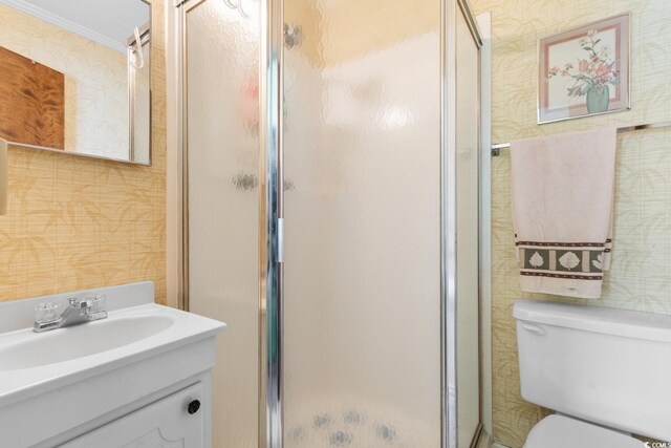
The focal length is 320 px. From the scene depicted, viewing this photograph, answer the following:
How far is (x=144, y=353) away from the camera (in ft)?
2.30

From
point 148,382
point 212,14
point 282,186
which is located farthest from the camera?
point 212,14

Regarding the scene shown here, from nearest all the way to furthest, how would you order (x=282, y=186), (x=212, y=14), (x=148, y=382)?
1. (x=148, y=382)
2. (x=282, y=186)
3. (x=212, y=14)

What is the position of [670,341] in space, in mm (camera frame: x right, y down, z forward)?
(998, 350, 950)

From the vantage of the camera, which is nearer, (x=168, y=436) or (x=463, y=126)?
(x=168, y=436)

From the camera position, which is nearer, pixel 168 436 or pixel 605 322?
pixel 168 436

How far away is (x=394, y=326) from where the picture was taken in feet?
3.35

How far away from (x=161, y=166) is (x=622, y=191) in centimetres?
172

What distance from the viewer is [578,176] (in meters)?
1.14

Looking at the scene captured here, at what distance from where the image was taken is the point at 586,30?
3.97 feet

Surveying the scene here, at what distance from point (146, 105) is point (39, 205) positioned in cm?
48

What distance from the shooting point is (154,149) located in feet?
4.03

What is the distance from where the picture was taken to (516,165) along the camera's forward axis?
1260mm

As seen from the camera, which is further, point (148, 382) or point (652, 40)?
point (652, 40)

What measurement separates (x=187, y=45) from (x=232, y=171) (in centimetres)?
57

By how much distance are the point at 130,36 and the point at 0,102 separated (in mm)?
467

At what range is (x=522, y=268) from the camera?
4.04 ft

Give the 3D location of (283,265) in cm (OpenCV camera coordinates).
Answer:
(-16, 13, 98)

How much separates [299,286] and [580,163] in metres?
1.08

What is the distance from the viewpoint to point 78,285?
103 centimetres

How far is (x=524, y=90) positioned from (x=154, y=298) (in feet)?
5.62

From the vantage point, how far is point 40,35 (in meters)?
0.95

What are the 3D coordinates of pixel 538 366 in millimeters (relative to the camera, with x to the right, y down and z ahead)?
(739, 519, 1161)
